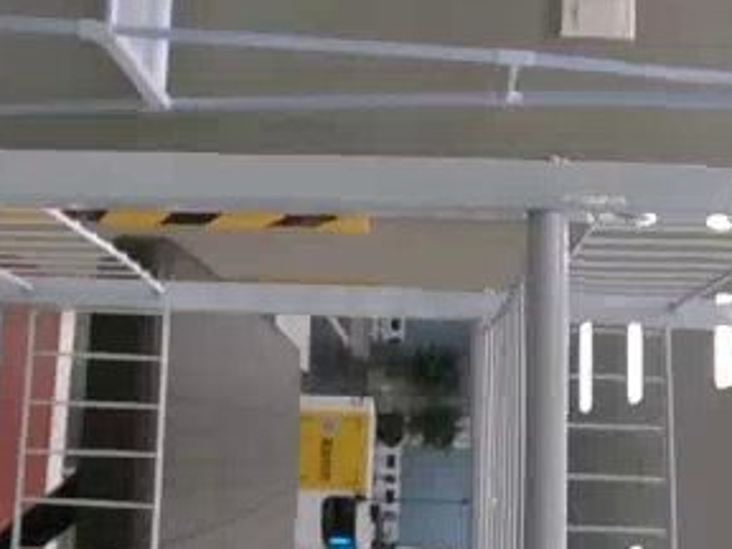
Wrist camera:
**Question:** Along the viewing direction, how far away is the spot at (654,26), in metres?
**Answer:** 1.621

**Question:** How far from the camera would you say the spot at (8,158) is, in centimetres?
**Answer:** 29.7

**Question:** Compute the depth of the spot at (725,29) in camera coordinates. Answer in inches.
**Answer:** 63.4

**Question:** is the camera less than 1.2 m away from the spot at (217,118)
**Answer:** no

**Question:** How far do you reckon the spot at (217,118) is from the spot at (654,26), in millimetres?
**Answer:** 726

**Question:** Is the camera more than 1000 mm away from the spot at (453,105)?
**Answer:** yes

